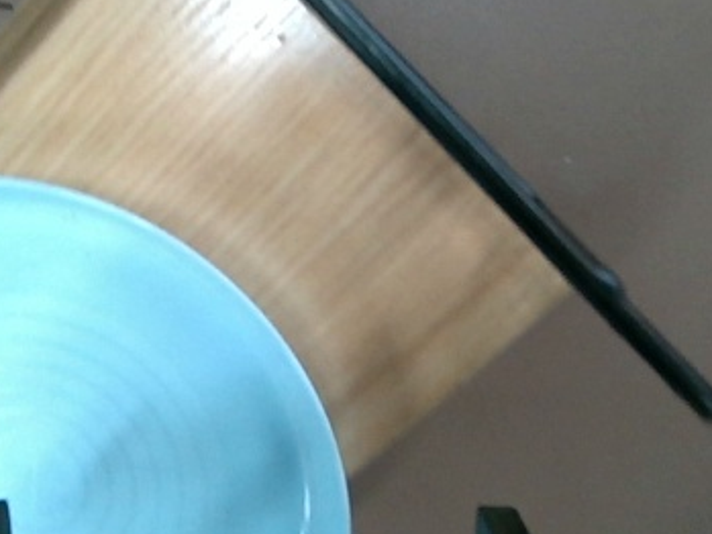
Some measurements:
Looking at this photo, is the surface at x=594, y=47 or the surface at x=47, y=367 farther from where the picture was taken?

The surface at x=594, y=47.

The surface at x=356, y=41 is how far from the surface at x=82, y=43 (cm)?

Around 7.4 centimetres.

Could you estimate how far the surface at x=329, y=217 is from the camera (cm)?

The surface at x=329, y=217 sits about 20.5 centimetres away.

